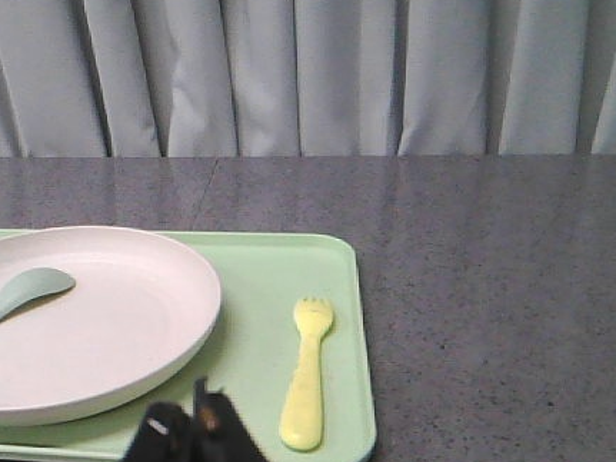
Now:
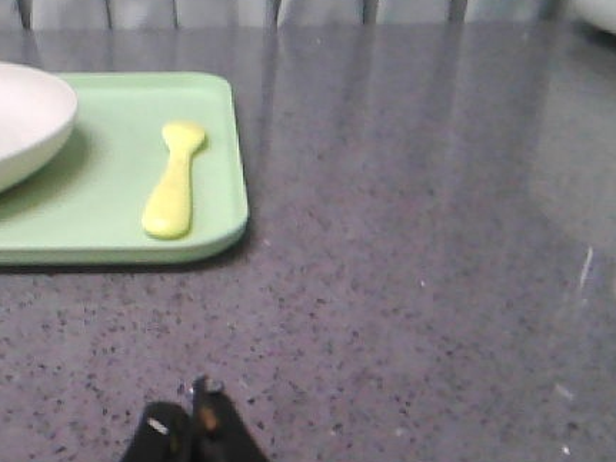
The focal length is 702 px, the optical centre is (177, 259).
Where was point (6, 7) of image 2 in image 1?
[146, 137]
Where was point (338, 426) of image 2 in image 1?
out of view
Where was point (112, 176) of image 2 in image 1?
[250, 363]
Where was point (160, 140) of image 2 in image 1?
[292, 321]
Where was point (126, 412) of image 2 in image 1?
out of view
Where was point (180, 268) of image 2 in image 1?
out of view
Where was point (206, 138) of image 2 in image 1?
[334, 319]
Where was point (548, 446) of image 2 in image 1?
out of view
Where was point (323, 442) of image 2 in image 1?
out of view
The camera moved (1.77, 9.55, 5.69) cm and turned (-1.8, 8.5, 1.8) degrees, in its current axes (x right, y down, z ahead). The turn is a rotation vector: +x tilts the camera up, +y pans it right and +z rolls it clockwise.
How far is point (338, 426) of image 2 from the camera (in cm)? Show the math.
Same point in image 1: out of view, so can't triangulate
Estimated depth ≈ 21.7 cm
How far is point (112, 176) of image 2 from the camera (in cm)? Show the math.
Same point in image 1: (250, 363)
Lens distortion: small
Corrected for the turn = (250, 363) rotated by (1.8, -8.5, -1.8) degrees = (148, 339)
Shift in y = 339 - 176 = 163 px
Pixels from centre = 339 - 259 = 80 px
Depth = (focal length · move down - pixels from centre · move ahead) / shift = (702 · 9.55 - 80 · 5.69) / 163 = (6704.1 - 455.2) / 163 = 6248.9 / 163 = 38.3 cm
